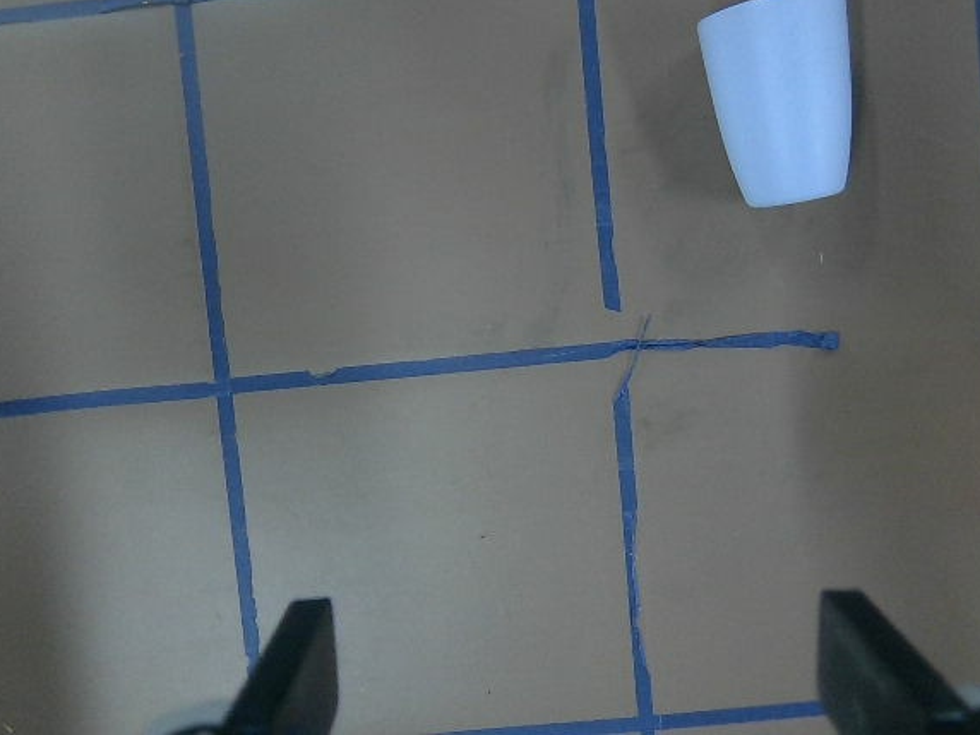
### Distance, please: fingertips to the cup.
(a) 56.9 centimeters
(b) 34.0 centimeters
b

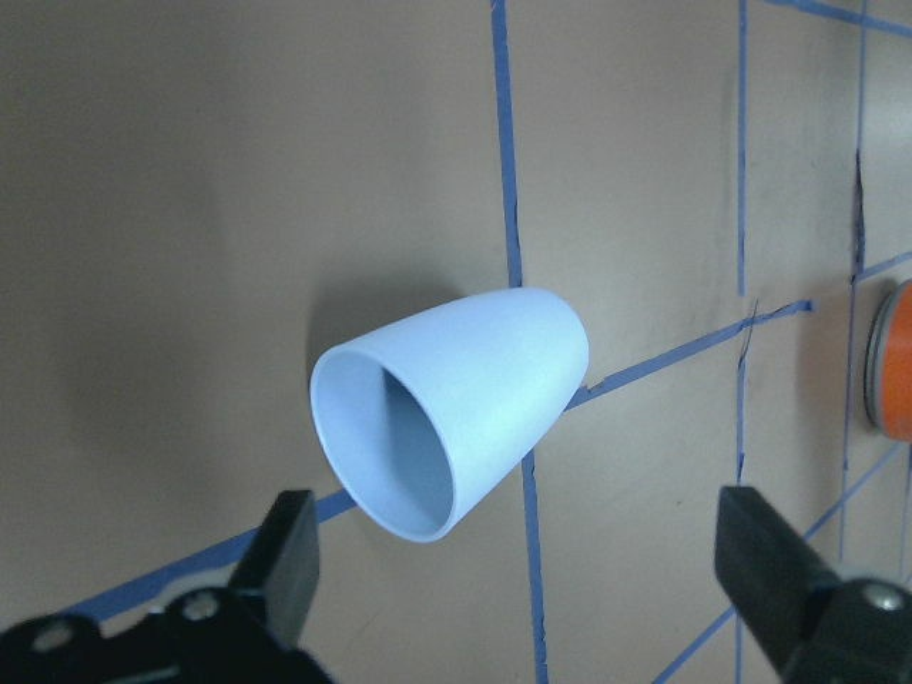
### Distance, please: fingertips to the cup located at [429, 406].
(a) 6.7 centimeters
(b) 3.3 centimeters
a

